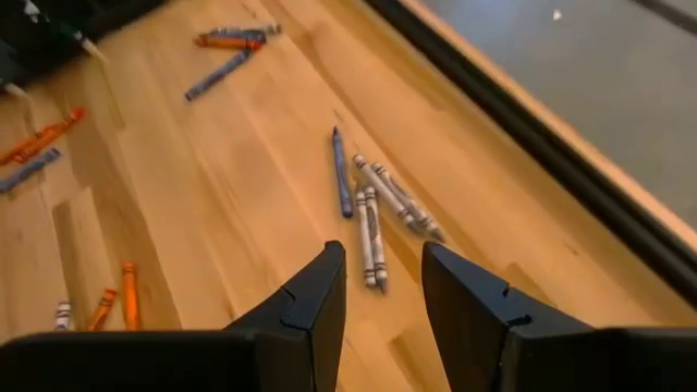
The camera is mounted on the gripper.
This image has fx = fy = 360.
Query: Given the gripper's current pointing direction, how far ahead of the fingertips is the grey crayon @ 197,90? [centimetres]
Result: 31.5 centimetres
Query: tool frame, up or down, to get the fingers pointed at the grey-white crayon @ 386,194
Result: down
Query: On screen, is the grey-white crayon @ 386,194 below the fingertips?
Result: no
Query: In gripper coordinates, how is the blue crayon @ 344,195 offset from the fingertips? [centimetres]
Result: left: 2.0 centimetres / down: 5.2 centimetres / forward: 19.2 centimetres
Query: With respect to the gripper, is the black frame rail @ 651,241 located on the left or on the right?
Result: right
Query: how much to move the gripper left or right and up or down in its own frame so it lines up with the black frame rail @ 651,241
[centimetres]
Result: right: 19.4 centimetres / down: 5.8 centimetres
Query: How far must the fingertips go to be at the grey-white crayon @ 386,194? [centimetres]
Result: 19.3 centimetres
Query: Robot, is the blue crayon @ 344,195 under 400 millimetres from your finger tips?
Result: yes
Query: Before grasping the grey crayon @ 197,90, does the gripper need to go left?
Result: yes
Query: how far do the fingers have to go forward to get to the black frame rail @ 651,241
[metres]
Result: 0.120 metres
